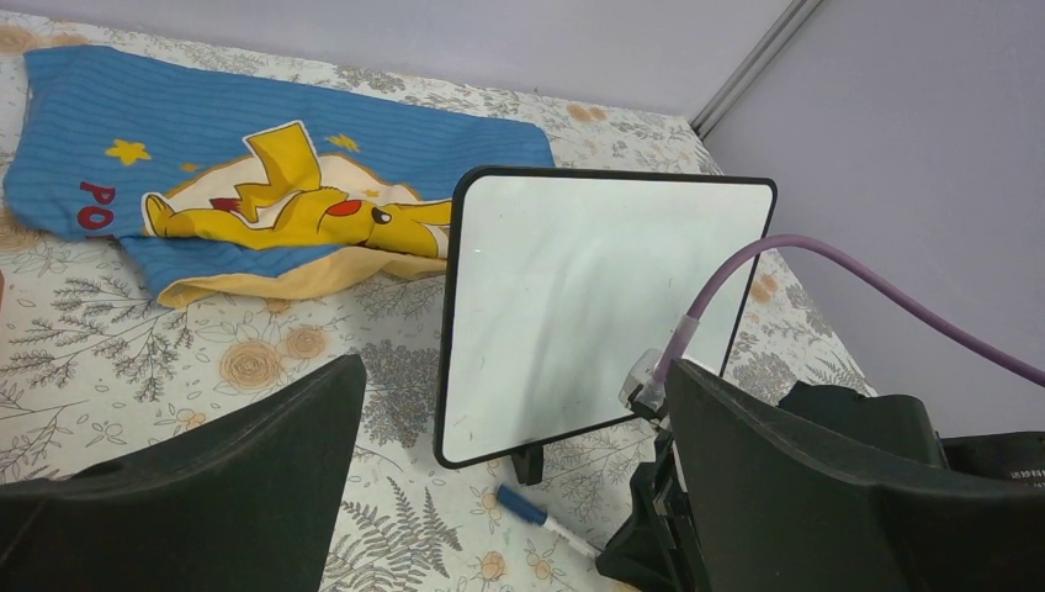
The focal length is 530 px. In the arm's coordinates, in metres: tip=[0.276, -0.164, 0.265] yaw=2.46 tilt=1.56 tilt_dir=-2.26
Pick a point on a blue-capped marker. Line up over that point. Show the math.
Blue-capped marker: pixel (516, 505)
Going straight down, the gripper lands at: (355, 565)
Offset right in the image ≈ 0.107 m
Offset up in the image ≈ 0.051 m
Image right, in the arm's axes = (cos(yaw), sin(yaw)) = (cos(2.46), sin(2.46)) = (-0.777, 0.630)
Image up, in the arm's axes = (-sin(yaw), cos(yaw)) = (-0.630, -0.777)
Move = offset right * image right + offset up * image up = 0.107 * (-0.777, 0.630) + 0.051 * (-0.630, -0.777) = (-0.115, 0.028) m
Target = tip + move = (0.276, -0.164) + (-0.115, 0.028) = (0.161, -0.136) m
Length of the move = sqrt((-0.115)^2 + 0.028^2) = 0.118 m
Lined up to begin with (within 0.02 m)? 0.118 >= 0.02, so no
